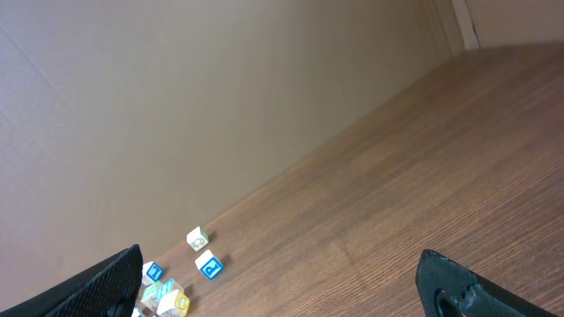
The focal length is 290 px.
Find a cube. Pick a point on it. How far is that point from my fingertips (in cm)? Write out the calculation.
Where the fingertips would meet: pixel (278, 262), depth: about 9.5 cm
Cube: pixel (208, 264), depth: about 45.1 cm
Forward = object depth - fingertip depth = 45.1 - 9.5 = 35.6 cm
Right of the fingertips: about -11.2 cm
Down from the fingertips: about 13.4 cm
Distance = sqrt(forward^2 + right^2 + down^2) = sqrt(35.6^2 + (-11.2)^2 + 13.4^2) = 39.7 cm
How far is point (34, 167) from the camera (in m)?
0.550
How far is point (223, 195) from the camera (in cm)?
63.9
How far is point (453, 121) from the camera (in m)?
0.444
